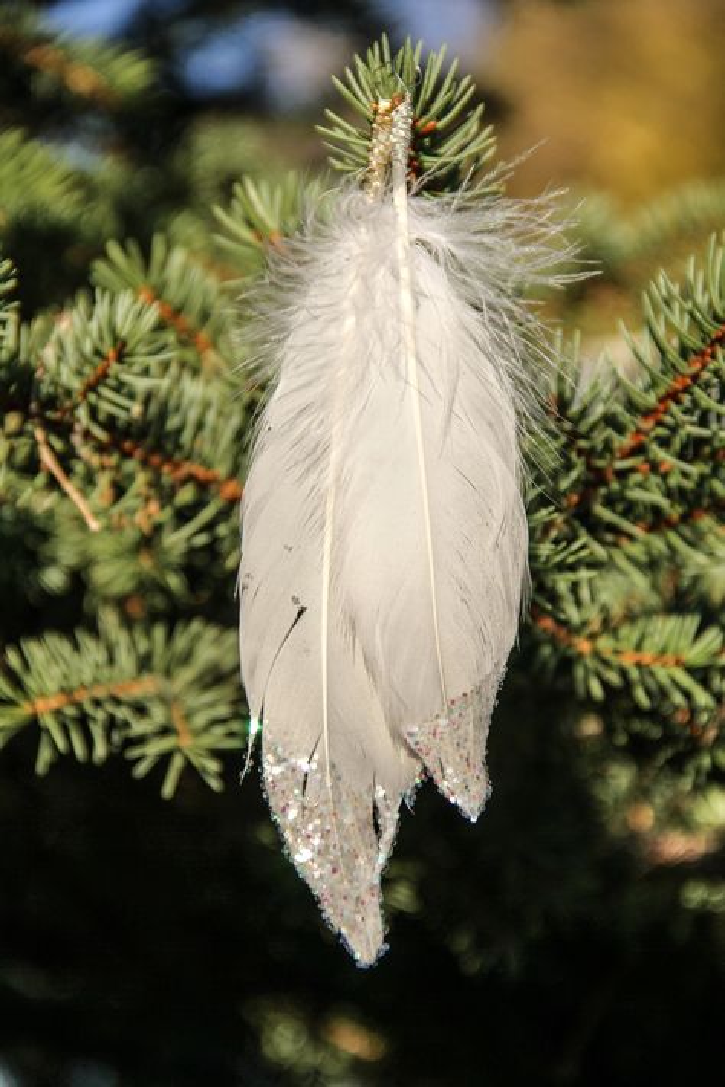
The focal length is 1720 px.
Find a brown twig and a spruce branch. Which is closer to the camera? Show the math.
Brown twig: at (603, 650), depth ≈ 33.8 cm
Spruce branch: at (433, 113), depth ≈ 30.2 cm
Depths: 30.2 < 33.8
Closer to the camera: spruce branch
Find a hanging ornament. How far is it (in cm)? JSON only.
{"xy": [386, 494], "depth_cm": 28.8}
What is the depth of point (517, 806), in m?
0.401
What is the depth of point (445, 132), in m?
0.314
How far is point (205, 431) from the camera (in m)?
0.339
